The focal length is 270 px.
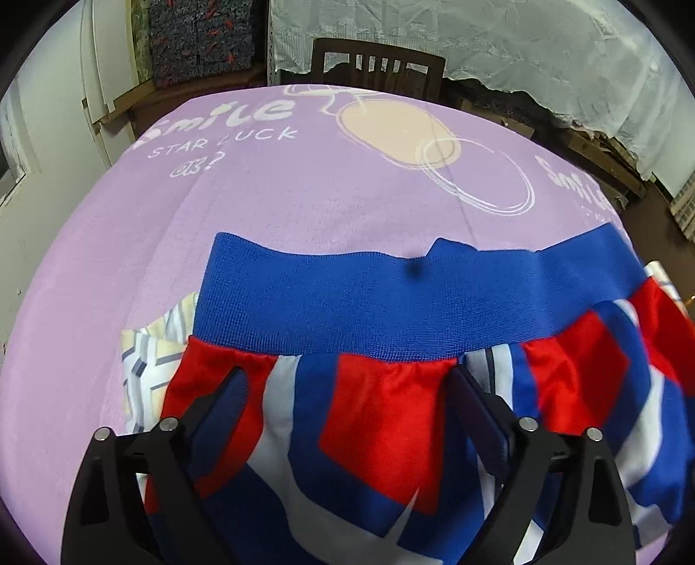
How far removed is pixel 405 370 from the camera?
106 mm

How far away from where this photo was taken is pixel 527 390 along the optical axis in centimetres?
9.9

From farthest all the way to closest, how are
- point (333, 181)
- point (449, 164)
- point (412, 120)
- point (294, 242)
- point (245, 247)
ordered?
point (412, 120), point (449, 164), point (333, 181), point (294, 242), point (245, 247)

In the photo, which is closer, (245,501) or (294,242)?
(245,501)

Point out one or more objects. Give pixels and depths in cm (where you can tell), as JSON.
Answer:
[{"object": "dark wooden chair", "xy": [378, 65]}, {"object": "lilac printed tablecloth", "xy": [260, 195], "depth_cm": 19.8}, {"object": "ribbed blue hem band", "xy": [369, 304]}]

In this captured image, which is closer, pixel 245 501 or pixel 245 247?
pixel 245 501

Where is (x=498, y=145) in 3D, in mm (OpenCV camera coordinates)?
(232, -233, 320)

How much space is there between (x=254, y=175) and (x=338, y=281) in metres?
0.160

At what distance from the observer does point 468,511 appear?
2.96 inches

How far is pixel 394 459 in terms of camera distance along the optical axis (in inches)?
3.52

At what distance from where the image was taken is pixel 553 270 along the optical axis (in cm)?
12.1

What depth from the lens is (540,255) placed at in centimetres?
12.4

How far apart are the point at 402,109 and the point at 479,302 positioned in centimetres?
34.1

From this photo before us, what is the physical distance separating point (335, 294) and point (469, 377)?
0.066m

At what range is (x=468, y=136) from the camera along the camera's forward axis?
312mm

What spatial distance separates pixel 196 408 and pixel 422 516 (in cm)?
9.8

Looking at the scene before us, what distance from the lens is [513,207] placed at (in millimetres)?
242

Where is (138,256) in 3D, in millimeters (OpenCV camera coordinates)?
(-160, -30, 155)
